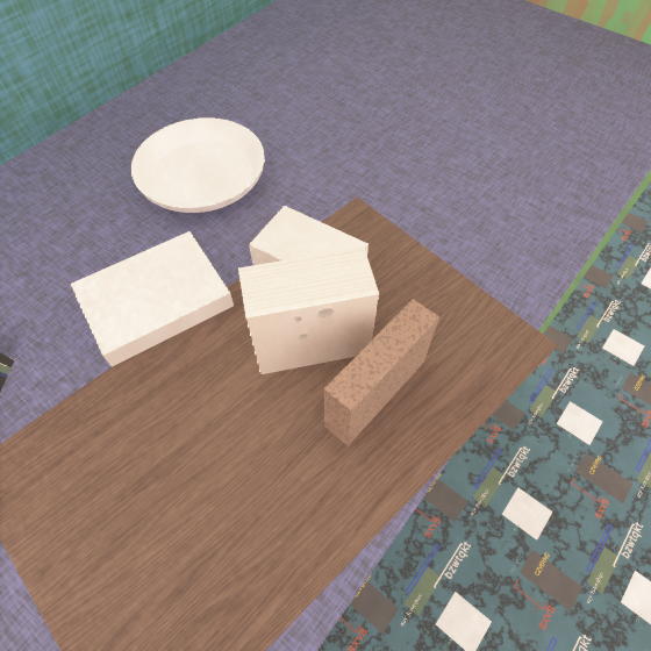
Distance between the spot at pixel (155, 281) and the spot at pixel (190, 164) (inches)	7.1
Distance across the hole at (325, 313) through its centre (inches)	0.5
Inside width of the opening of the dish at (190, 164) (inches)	5.6
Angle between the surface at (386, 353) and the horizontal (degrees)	0
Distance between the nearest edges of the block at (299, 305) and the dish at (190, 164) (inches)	5.7
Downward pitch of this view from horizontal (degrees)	58
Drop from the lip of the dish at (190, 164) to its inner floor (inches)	0.8
